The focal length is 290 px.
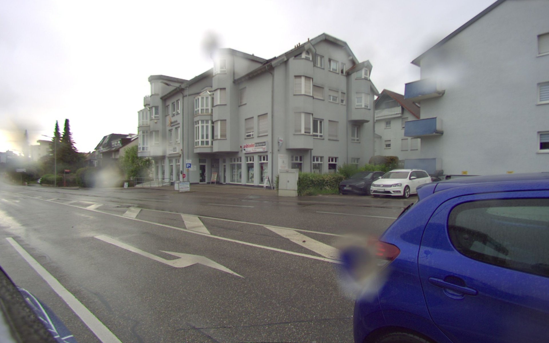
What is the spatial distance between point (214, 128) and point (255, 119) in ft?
15.2

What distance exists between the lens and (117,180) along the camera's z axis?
146 feet

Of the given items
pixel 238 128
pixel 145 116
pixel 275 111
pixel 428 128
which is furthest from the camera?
pixel 145 116

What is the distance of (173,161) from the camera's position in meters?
31.0

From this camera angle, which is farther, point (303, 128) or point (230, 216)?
point (303, 128)

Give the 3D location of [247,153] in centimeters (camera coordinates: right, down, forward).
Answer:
(-198, -142, 2487)

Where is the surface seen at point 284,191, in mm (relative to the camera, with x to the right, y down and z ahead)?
(845, 1185, 16502)

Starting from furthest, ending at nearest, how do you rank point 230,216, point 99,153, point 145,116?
point 99,153, point 145,116, point 230,216

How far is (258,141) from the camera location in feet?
77.5

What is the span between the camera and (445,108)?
19.4m

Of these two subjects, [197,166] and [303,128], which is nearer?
[303,128]

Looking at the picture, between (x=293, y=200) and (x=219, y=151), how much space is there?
11603 millimetres

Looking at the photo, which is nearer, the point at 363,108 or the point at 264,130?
the point at 264,130

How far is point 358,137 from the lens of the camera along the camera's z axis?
28754mm

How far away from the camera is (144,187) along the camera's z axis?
33601 millimetres

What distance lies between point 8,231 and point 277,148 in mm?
16594

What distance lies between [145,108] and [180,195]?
61.5ft

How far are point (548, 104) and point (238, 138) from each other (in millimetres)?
20821

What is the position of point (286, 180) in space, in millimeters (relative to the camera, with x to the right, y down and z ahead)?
(956, 543, 16464)

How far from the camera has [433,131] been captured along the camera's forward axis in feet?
62.1

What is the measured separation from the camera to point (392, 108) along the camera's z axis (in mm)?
38373

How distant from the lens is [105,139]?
7586 centimetres

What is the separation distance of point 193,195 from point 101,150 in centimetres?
6460
